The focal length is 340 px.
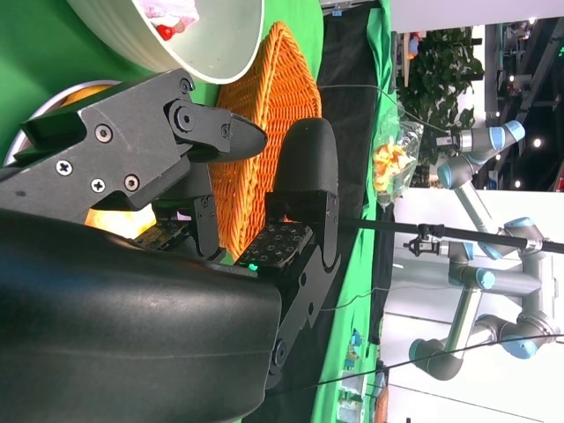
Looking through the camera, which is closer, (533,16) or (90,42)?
(90,42)

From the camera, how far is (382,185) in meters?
1.084

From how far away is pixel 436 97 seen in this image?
15.219 ft

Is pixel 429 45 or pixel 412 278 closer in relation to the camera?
pixel 412 278

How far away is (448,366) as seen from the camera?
1354 mm

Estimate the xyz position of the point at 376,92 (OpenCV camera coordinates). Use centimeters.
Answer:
(28.1, -37.3, 107.1)

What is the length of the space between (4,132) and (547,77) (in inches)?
253.49

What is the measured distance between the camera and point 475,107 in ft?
15.778

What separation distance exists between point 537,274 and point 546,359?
48.9cm

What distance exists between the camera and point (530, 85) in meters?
5.035

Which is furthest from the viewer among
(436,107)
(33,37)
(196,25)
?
(436,107)

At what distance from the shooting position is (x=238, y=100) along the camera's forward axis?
1.244 ft

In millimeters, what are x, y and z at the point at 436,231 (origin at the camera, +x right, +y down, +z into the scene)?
(385, 53, 880)

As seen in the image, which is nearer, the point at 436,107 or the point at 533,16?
the point at 533,16

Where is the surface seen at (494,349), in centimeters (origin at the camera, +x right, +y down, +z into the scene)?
(108.2, 72.3, 176.5)

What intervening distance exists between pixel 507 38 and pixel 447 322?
16.037ft

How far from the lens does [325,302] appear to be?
2.975 feet

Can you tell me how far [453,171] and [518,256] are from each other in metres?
0.555

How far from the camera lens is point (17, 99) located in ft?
0.706

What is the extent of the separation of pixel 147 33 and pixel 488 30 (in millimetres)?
5941

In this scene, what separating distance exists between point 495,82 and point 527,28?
779 mm

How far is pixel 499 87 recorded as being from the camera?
5.141 meters

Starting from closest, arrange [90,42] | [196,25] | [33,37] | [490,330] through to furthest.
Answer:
1. [33,37]
2. [90,42]
3. [196,25]
4. [490,330]
